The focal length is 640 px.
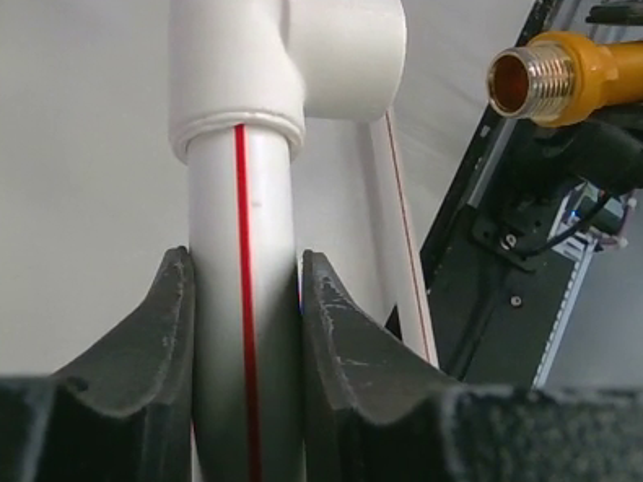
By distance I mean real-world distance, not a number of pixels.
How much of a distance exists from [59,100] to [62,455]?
0.588 meters

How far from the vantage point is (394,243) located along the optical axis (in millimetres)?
594

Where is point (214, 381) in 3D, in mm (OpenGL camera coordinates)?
(-13, -17, -77)

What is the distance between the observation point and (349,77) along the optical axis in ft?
0.493

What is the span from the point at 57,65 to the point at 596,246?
1.812 ft

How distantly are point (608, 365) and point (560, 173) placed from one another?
186 millimetres

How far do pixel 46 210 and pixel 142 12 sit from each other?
22.4 cm

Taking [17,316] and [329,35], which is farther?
[17,316]

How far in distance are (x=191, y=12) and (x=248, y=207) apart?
5.1 centimetres

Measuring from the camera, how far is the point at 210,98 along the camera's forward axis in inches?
5.46

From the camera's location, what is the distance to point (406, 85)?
2.172ft

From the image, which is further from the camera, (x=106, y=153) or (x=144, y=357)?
(x=106, y=153)

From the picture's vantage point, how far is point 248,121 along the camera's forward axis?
140 mm

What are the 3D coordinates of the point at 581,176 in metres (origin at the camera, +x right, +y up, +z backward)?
(0.223, 0.056, -0.563)

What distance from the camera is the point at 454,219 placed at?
24.56 inches

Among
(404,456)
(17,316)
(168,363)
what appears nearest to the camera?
(404,456)

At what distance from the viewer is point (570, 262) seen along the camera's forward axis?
63.9 centimetres

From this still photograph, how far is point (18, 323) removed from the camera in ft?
1.629

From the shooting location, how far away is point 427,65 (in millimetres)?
676

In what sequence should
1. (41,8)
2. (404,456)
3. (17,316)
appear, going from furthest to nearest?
1. (41,8)
2. (17,316)
3. (404,456)

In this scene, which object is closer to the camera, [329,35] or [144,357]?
[144,357]

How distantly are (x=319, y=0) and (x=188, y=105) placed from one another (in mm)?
40

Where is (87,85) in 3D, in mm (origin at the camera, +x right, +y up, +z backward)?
(-219, 145, -567)
